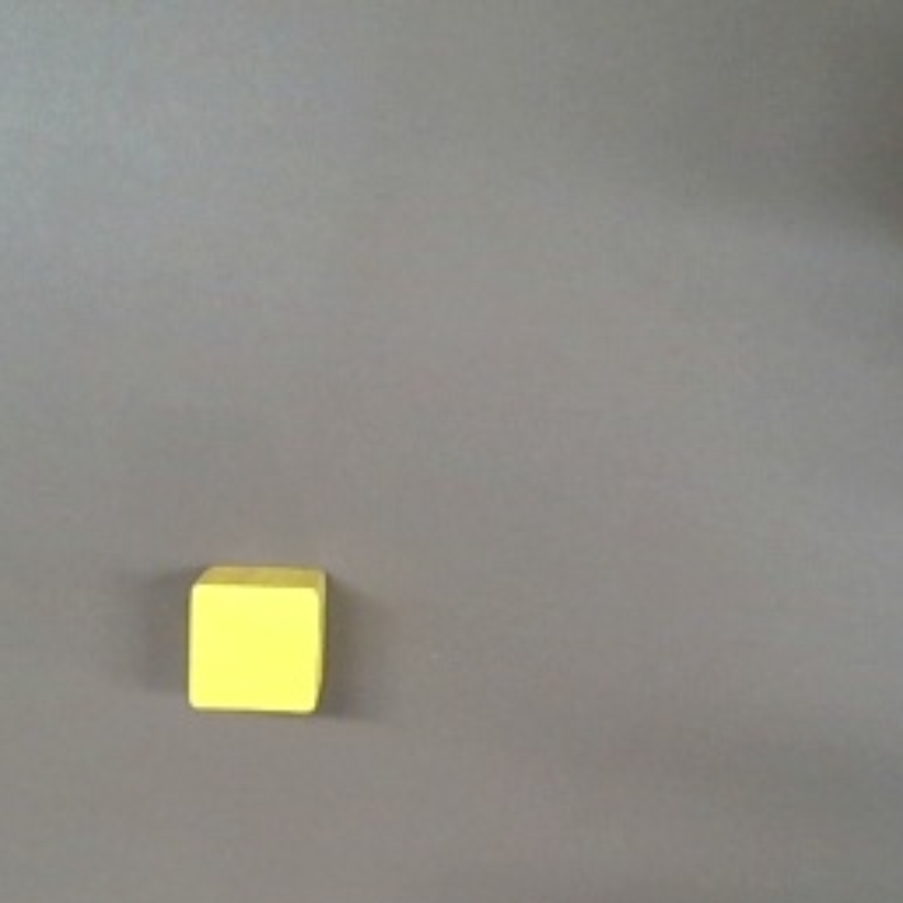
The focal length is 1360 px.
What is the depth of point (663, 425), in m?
0.552
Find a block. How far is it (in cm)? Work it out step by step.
Position in the image: (260, 642)
Endpoints: (183, 640), (330, 640)
Span in the image = 330 - 183 = 147 px
Actual span ≈ 5.7 cm
Depth = focal length × actual span / span in the image = 1360 × 5.7 / 147 = 52.7 cm
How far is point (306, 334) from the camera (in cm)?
54.9
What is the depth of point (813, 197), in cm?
53.4
